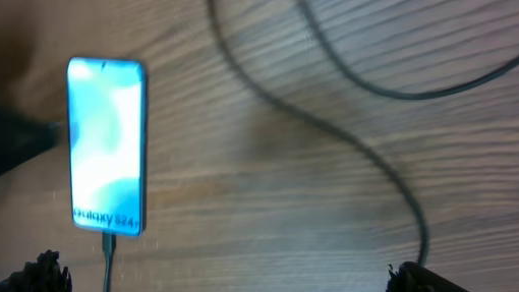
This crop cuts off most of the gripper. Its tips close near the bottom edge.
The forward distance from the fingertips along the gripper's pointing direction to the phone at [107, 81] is 21cm.
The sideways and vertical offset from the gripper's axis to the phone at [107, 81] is 11cm left and 1cm up.
